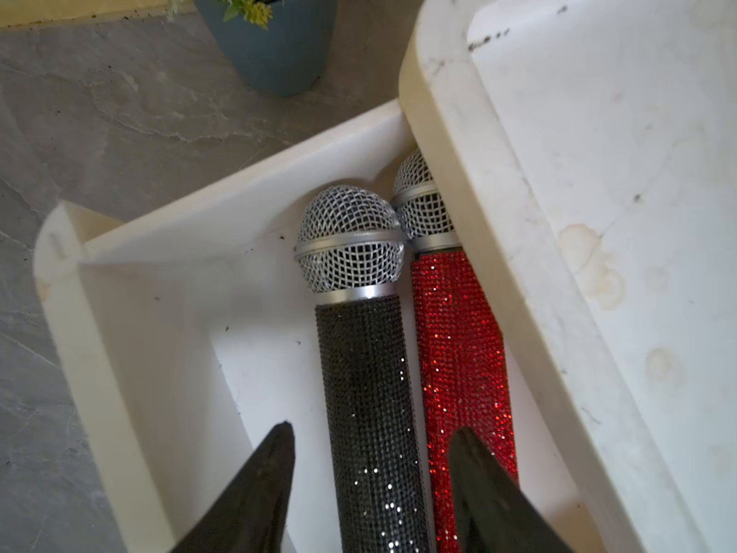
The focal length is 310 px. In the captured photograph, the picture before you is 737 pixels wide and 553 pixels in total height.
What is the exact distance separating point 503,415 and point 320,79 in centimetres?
36.1

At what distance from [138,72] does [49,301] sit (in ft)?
1.122

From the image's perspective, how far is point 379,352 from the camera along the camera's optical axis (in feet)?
0.413

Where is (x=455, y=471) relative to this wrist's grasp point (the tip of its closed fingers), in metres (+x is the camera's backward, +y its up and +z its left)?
(0.016, 0.001, -0.023)

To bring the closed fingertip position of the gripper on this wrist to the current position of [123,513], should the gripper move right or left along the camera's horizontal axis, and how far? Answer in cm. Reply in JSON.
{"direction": "left", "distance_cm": 7.2}

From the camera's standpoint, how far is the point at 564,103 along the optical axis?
102 mm

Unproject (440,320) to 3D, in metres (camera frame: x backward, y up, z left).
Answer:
(-0.133, -0.018, -0.031)

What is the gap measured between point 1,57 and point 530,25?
0.487 meters

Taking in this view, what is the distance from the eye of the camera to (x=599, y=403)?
8.3 cm

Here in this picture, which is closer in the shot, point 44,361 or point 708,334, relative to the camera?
point 708,334

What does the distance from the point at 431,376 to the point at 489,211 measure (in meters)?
0.075

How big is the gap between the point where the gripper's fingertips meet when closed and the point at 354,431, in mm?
30

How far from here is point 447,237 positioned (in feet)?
0.427

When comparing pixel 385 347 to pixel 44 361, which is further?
pixel 44 361

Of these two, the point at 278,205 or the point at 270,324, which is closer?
the point at 278,205

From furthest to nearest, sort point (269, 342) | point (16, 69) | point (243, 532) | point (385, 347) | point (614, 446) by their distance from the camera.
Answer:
point (16, 69), point (269, 342), point (385, 347), point (614, 446), point (243, 532)

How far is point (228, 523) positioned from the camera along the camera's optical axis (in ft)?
0.202

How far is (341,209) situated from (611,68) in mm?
105

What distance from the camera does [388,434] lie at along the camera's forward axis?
12.4 centimetres

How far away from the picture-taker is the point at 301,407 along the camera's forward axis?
0.164 meters

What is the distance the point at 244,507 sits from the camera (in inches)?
2.57

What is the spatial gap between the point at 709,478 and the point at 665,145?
99 millimetres

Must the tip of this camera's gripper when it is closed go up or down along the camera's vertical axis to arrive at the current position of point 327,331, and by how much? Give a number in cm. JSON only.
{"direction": "up", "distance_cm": 2.7}

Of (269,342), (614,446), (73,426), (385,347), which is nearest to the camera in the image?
(614,446)

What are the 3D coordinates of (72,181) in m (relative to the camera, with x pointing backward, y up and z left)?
(-0.302, 0.088, 0.293)

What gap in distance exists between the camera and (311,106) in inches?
13.53

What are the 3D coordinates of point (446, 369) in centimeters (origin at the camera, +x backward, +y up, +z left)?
(-13.2, -3.7, -3.3)
